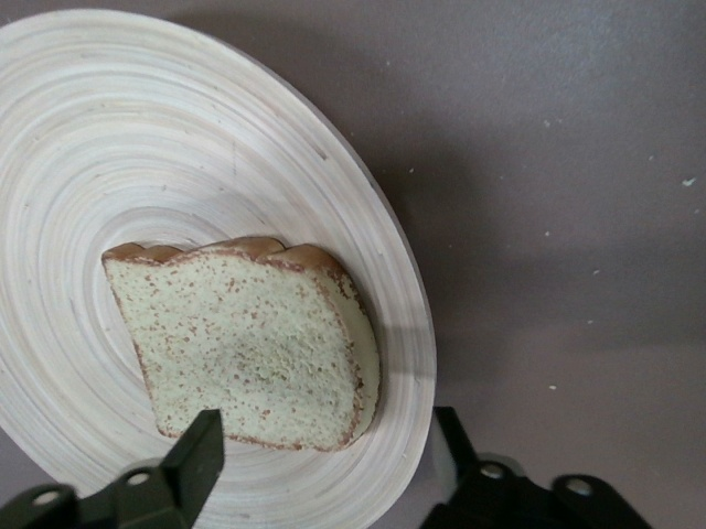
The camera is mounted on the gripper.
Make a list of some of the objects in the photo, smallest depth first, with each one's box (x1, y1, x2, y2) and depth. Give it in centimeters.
round white wooden plate: [0, 10, 436, 528]; 19.9 cm
bread slice: [103, 237, 379, 451]; 20.6 cm

